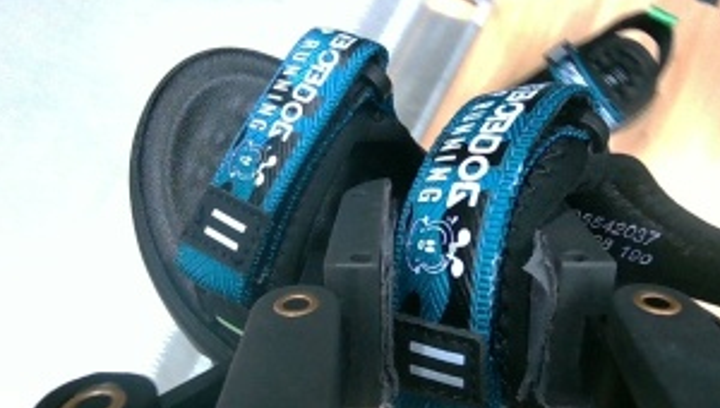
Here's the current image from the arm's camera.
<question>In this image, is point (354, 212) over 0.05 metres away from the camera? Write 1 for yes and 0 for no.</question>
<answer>1</answer>
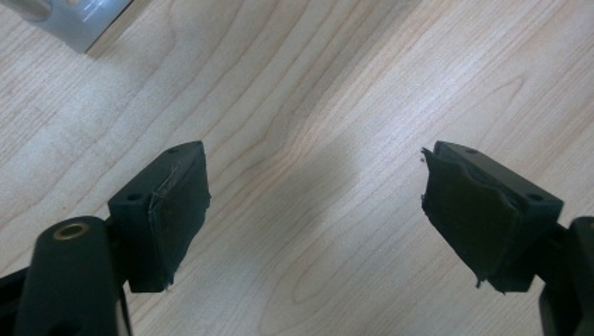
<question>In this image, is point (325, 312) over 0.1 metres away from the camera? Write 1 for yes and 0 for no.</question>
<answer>1</answer>
